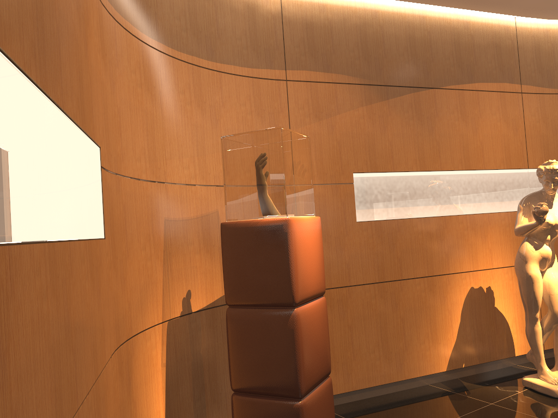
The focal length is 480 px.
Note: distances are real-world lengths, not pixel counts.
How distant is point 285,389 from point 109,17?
7.05 ft

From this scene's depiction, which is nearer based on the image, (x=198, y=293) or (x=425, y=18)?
(x=198, y=293)

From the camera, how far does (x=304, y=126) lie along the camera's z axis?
384 centimetres

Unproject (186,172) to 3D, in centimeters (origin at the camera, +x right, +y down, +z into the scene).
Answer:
(-61, -24, 317)

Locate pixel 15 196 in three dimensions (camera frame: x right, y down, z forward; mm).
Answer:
(-570, -27, 1046)

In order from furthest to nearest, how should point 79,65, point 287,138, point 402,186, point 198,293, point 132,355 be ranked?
1. point 402,186
2. point 198,293
3. point 287,138
4. point 132,355
5. point 79,65

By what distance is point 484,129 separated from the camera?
14.8 feet

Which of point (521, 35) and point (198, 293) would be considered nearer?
point (198, 293)

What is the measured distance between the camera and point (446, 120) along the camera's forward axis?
14.3ft

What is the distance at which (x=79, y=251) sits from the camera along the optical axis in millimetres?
1603

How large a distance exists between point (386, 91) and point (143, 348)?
113 inches

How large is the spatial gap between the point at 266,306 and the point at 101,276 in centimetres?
99

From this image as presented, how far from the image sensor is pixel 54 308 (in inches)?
50.1

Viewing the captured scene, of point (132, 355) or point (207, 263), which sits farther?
point (207, 263)

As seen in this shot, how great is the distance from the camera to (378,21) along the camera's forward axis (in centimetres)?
416

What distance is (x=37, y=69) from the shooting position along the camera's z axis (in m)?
1.25

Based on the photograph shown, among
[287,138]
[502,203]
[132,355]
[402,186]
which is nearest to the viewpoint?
[132,355]

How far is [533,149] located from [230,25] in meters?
3.16

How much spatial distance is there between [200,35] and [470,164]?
2.66 meters

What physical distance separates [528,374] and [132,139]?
389 centimetres

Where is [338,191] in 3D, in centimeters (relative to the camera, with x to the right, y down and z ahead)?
(48, -14, 391)

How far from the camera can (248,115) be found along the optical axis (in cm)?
363

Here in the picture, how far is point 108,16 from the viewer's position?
2.45 metres
